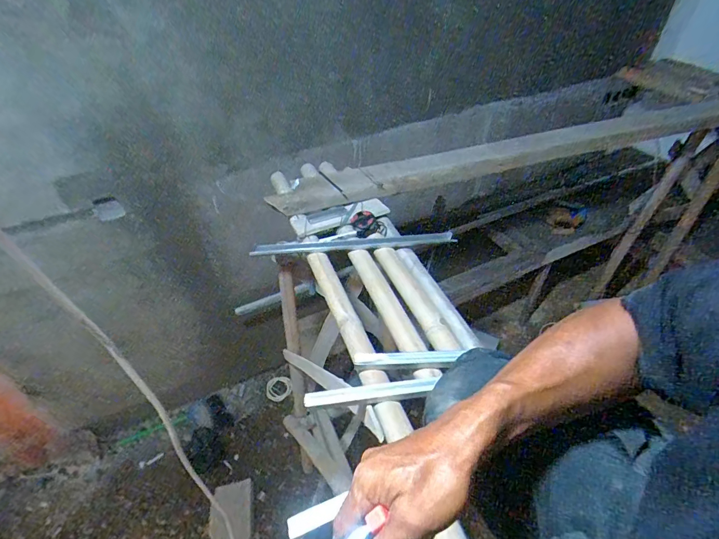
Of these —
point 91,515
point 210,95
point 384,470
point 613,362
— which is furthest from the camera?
point 91,515

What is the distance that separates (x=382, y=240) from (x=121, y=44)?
1135mm

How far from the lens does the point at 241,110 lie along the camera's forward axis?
1.524 meters

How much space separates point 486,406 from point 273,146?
5.240 ft

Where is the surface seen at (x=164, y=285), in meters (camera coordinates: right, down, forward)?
(-1.008, 0.085, 1.959)

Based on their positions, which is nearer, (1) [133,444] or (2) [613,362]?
(2) [613,362]

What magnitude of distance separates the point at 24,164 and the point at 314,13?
1.190 metres

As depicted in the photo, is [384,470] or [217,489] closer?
[384,470]

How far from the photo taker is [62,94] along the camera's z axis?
1289 millimetres

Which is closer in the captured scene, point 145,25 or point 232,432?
point 145,25

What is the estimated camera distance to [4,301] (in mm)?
1670

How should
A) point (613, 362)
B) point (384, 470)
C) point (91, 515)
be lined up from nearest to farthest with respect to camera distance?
point (384, 470) < point (613, 362) < point (91, 515)

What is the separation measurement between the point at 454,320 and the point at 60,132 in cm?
150.5

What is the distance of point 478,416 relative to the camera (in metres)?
0.292

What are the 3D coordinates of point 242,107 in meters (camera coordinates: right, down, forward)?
(-0.467, -0.647, 1.511)

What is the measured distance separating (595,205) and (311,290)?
1740 mm

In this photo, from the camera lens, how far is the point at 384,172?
1.269 meters

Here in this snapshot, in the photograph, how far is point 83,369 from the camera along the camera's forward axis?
2.020 m

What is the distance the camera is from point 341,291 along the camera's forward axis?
0.949 metres

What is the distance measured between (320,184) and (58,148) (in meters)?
1.024

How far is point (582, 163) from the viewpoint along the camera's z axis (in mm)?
1794

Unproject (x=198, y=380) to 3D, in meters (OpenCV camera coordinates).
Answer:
(-0.982, 0.681, 2.315)

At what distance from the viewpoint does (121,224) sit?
166.5 centimetres
